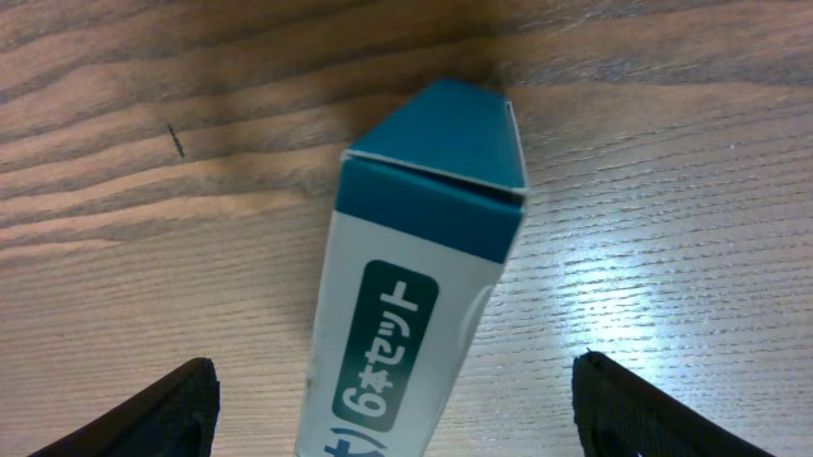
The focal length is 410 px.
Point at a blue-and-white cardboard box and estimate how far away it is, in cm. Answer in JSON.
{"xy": [433, 188], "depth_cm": 4.3}
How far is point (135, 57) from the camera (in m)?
0.12
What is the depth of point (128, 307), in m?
0.17
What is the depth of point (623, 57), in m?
0.10
